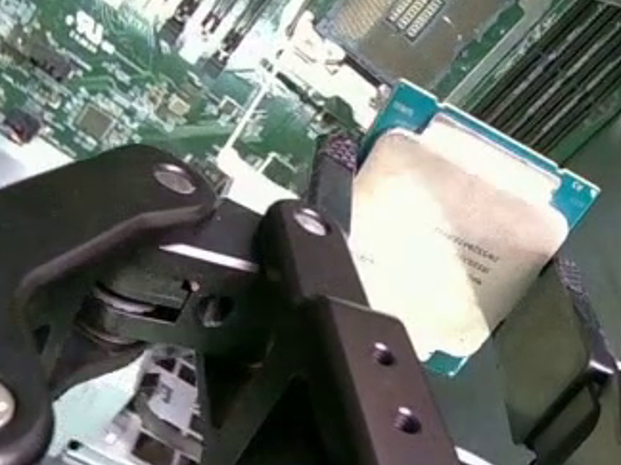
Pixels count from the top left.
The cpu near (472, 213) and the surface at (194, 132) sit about 20.2 cm from each other.
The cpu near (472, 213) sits 14.6 cm from the camera.
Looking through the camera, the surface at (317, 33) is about 29.8 cm away.
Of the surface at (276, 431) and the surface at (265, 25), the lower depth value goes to the surface at (276, 431).
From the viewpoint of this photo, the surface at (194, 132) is 32.8 cm away.
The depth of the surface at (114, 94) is 32.2 cm.
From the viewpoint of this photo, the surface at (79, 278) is 9.2 cm away.
